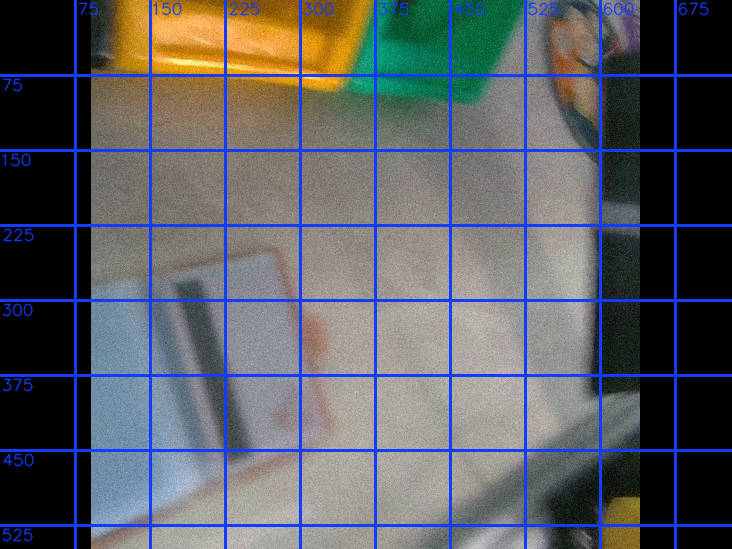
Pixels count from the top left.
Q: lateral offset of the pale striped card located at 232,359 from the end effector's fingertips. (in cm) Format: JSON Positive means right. {"right_cm": -5.0}
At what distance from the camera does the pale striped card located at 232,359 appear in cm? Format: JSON {"estimate_cm": 24.7}
